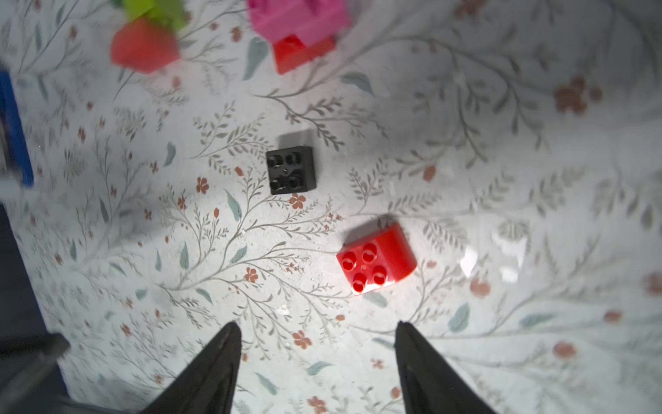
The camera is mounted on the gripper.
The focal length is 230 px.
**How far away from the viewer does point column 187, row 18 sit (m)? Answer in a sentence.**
The depth is 0.208 metres.

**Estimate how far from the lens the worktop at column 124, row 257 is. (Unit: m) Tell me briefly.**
Roughly 0.295 metres.

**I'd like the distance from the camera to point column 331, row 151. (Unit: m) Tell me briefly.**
About 0.181 metres.

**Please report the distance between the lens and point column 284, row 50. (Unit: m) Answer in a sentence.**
That's 0.165 metres.

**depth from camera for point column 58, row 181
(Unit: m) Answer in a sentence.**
The camera is 0.324 metres from point column 58, row 181.

